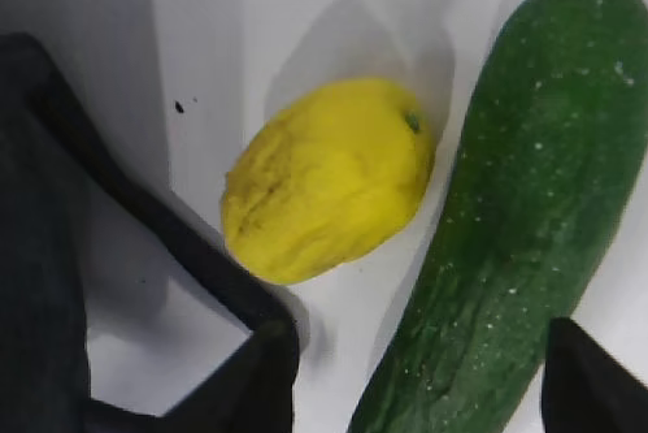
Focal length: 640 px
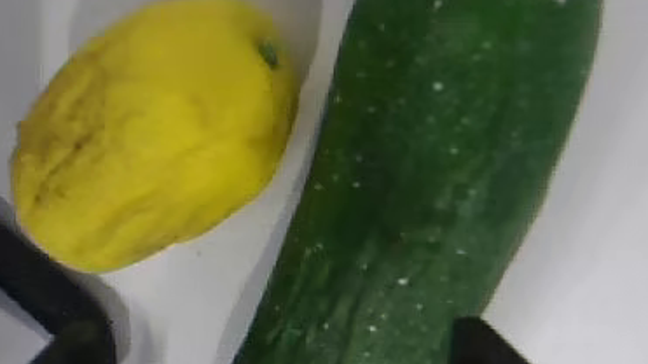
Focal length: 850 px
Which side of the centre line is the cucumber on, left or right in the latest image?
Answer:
right
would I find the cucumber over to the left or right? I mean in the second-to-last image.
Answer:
right
